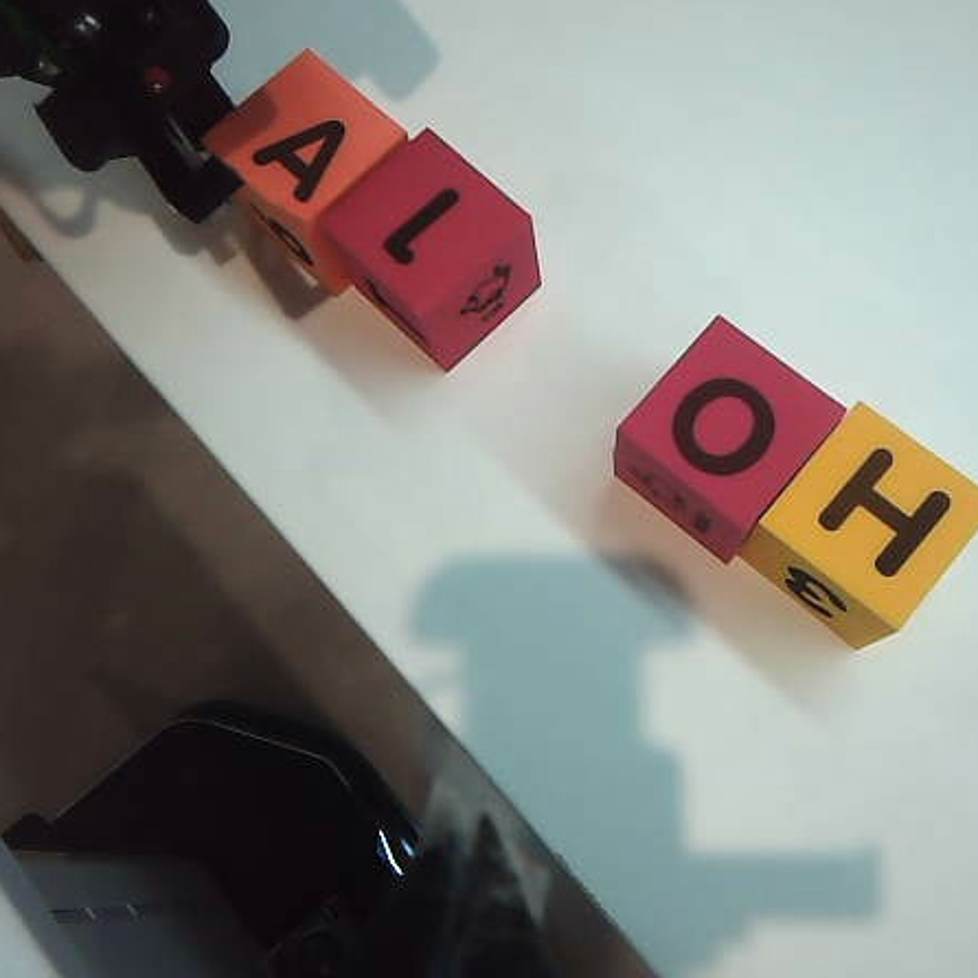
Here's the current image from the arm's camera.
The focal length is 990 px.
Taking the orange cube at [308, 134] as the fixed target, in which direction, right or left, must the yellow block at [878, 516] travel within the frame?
left
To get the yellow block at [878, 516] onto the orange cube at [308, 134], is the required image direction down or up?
up
